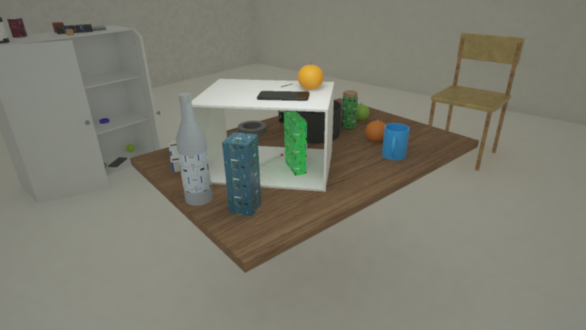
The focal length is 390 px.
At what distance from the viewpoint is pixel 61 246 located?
6.752 ft

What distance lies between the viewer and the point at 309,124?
1.401m

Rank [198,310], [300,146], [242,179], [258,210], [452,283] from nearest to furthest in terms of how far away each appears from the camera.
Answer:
[242,179], [258,210], [300,146], [198,310], [452,283]

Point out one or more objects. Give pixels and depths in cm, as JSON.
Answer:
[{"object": "bottle", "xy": [193, 156], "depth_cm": 100.4}, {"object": "box", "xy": [295, 142], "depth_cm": 115.2}, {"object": "mug", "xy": [395, 141], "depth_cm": 124.9}, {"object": "phone", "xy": [283, 95], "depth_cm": 110.4}]

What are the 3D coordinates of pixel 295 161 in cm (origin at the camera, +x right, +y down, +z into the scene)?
(0.7, -1.1, 117.9)

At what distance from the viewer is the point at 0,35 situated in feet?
6.875

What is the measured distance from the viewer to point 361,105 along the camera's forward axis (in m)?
1.610

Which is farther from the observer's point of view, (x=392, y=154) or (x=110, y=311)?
(x=110, y=311)

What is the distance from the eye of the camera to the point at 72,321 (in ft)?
5.308

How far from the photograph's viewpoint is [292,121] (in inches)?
44.80

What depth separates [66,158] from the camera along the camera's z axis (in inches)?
95.04

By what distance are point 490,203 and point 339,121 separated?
143.1 centimetres

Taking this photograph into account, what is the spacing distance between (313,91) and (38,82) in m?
1.821

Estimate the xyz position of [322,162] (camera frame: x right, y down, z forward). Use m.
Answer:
(0.096, -0.010, 1.285)

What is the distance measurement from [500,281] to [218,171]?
1.406 meters

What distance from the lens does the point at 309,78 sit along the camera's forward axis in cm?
114.0

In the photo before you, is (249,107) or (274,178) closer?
(249,107)

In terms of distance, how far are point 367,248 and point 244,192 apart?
119.3cm
